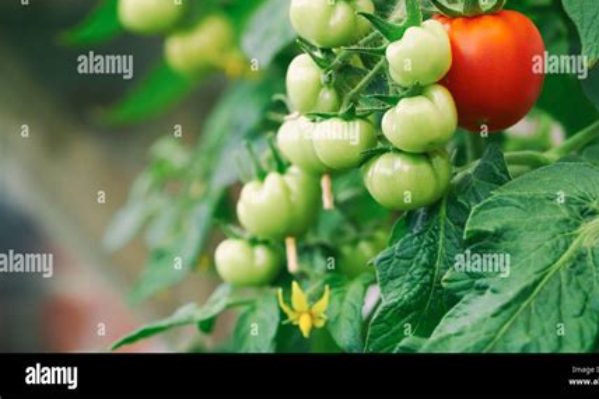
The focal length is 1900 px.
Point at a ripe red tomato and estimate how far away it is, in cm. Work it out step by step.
Position in the image: (493, 69)
Endpoints: (491, 130), (494, 14)
Size in the image = √((494 − 491)² + (130 − 14)²) = 116 px
Physical size ≈ 4.7 cm
Distance from the camera = focal length × physical size / size in the image = 1900 × 4.7 / 116 = 77.0 cm
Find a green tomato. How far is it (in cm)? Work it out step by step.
Position in the image: (328, 16)
Endpoints: (290, 6), (370, 27)
Size in the image = √((370 − 290)² + (27 − 6)²) = 83 px
Physical size ≈ 3.3 cm
Distance from the camera = focal length × physical size / size in the image = 1900 × 3.3 / 83 = 75.5 cm
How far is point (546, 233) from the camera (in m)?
0.745
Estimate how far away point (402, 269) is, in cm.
76.9
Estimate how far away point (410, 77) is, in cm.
74.1
